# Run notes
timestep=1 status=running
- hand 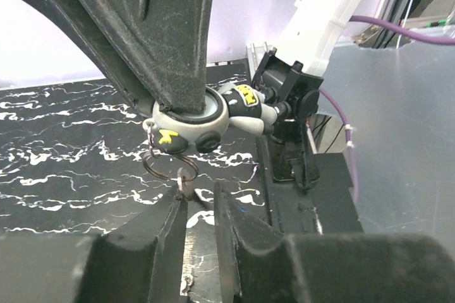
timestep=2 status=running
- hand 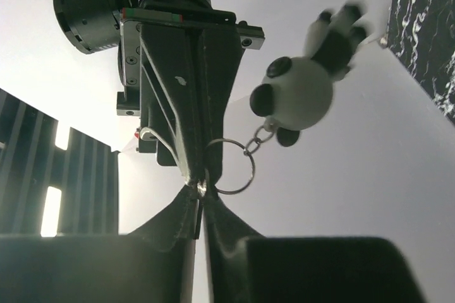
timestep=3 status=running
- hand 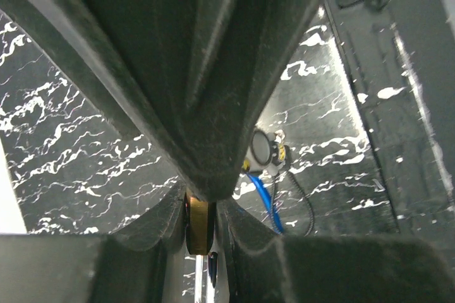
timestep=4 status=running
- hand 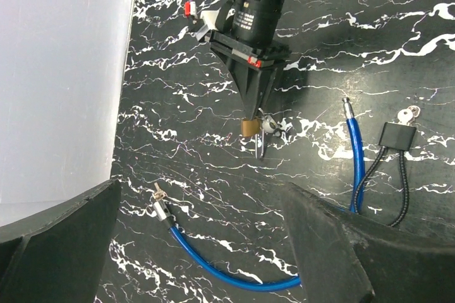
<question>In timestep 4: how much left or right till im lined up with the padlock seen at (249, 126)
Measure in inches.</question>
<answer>Right 2.8 inches.</answer>
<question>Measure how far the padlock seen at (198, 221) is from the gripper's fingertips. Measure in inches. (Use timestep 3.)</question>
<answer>1.5 inches.</answer>
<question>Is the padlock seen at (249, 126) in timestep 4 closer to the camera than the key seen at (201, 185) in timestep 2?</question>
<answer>No.</answer>
